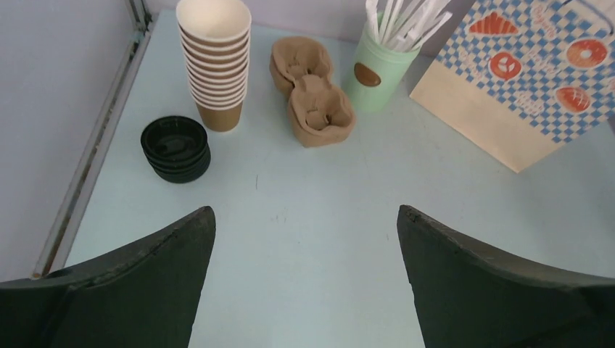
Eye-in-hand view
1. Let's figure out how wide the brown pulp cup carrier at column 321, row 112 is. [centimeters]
11.3 cm wide.
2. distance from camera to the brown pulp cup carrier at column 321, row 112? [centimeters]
Estimated at 57.0 cm.
